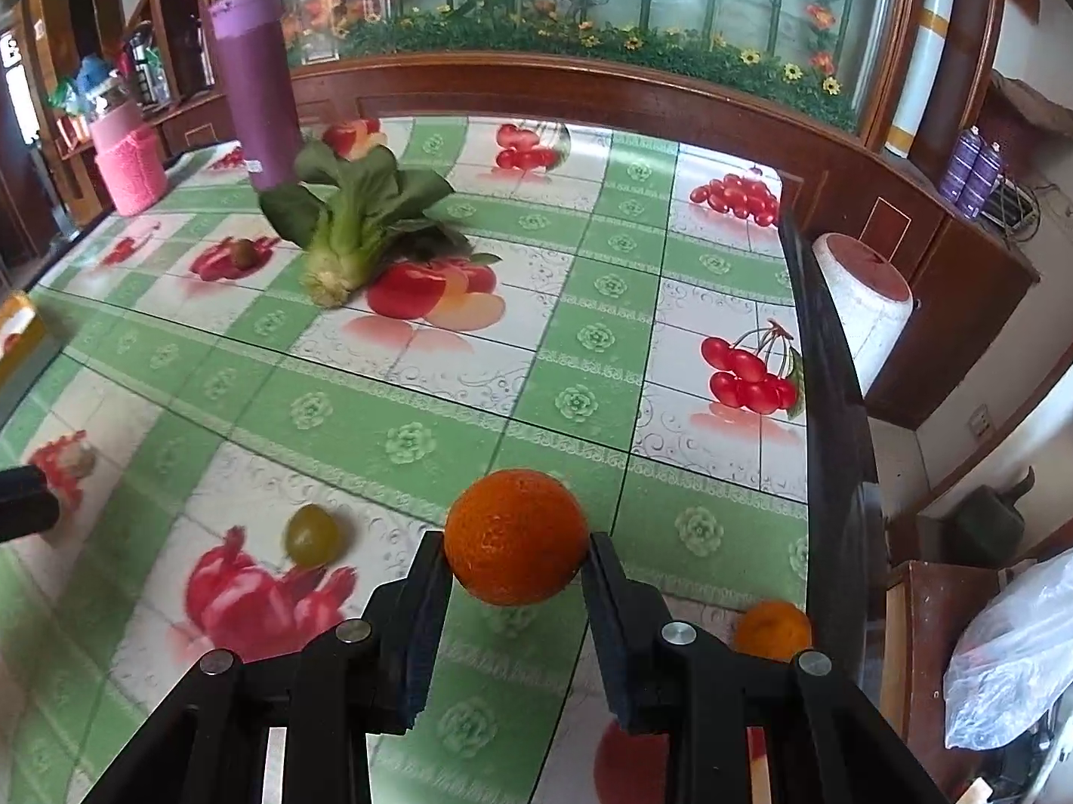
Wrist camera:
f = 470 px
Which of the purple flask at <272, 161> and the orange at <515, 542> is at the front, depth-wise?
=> The orange is in front.
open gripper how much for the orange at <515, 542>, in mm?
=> Somewhere near 33 millimetres.
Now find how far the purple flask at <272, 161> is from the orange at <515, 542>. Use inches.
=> I'd say 17.0 inches.
